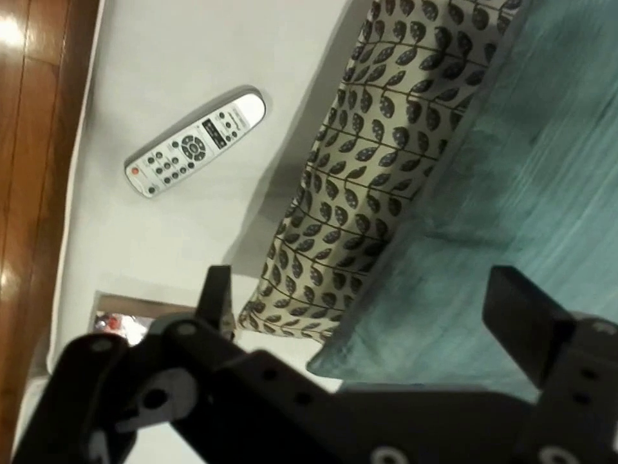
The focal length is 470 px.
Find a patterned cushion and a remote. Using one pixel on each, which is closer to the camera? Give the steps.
Patterned cushion: at (425, 47), depth ≈ 40.5 cm
Remote: at (170, 162), depth ≈ 52.6 cm
Comparison: 40.5 < 52.6
Answer: patterned cushion
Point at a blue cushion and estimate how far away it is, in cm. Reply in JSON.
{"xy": [548, 197], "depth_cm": 31.2}
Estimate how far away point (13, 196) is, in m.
1.04
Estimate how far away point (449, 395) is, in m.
0.10
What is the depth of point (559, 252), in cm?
32.3
